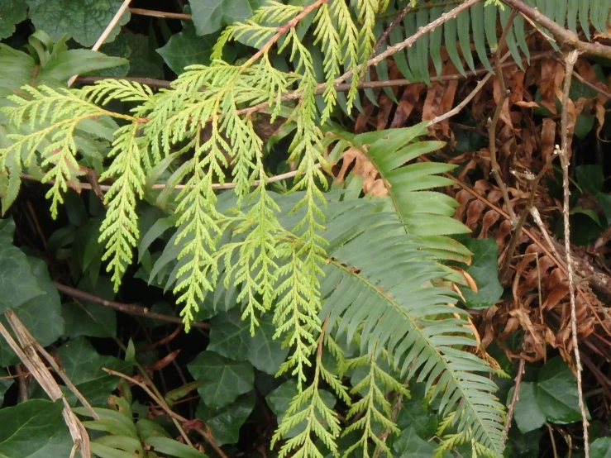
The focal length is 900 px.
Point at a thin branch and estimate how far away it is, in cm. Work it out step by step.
Location: (566, 235)
Opposite edges: (566, 56), (586, 456)
Apparent size = sqrt((586 - 566)^2 + (456 - 56)^2) = 400 px
Physical size ≈ 38.1 cm
Distance from the camera = focal length * physical size / apparent size = 900 * 38.1 / 400 = 85.7 cm
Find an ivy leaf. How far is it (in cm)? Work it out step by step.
Location: (245, 344)
Opposite edges: (211, 325), (284, 359)
Apparent size = sqrt((284 - 211)^2 + (359 - 325)^2) = 81 px
Physical size ≈ 8.7 cm
Distance from the camera = focal length * physical size / apparent size = 900 * 8.7 / 81 = 96.7 cm
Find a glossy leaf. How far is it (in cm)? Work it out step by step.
Location: (221, 378)
Opposite edges: (187, 366), (252, 388)
Apparent size = sqrt((252 - 187)^2 + (388 - 366)^2) = 69 px
Physical size ≈ 7.6 cm
Distance from the camera = focal length * physical size / apparent size = 900 * 7.6 / 69 = 99.1 cm
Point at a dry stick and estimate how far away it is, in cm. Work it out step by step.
Location: (496, 121)
Opposite edges: (513, 10), (513, 226)
Apparent size = 226 - 10 = 216 px
Physical size ≈ 22.7 cm
Distance from the camera = focal length * physical size / apparent size = 900 * 22.7 / 216 = 94.6 cm
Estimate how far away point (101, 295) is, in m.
0.995
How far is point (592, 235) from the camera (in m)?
1.074
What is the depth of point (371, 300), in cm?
82.1
